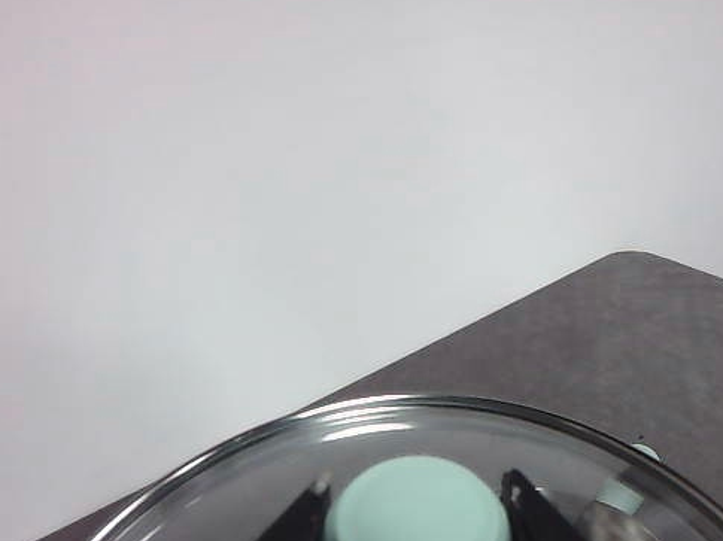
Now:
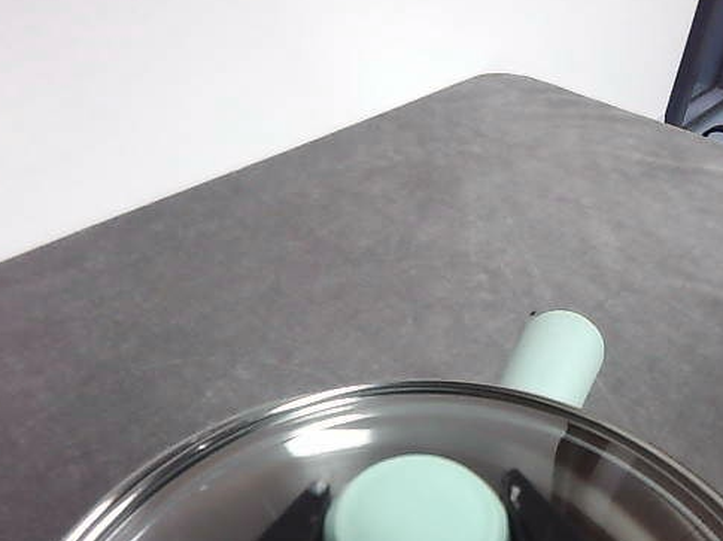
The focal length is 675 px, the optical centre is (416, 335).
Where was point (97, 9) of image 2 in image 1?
[381, 260]
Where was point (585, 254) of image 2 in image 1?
[681, 396]
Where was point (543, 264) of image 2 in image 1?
[650, 403]
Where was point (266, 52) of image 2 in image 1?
[467, 265]
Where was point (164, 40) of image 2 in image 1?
[412, 269]
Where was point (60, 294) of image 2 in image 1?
hidden
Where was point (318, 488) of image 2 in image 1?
on the gripper
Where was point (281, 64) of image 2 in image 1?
[475, 270]
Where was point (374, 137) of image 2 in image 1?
[534, 308]
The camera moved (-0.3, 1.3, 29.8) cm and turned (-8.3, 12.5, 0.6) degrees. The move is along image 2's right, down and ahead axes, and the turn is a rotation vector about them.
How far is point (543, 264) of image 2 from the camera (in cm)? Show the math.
Match in image 1: (650, 403)
Lens distortion: small
With the camera's turn undone = (650, 403) rotated by (8.3, -12.5, -0.6) degrees = (494, 302)
Parallax in x = 494 - 543 = -49 px
Pixels from centre = 494 - 416 = 78 px
Depth = (focal length · move right - pixels from centre · move ahead) / parallax = (675 · (-0.3) - 78 · 29.8) / (-49) = (-202.5 - 2324.4) / (-49) = -2526.9 / (-49) = 51.6 cm
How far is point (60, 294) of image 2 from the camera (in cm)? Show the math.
Match in image 1: hidden, so can't triangulate
Estimated depth ≈ 44.1 cm
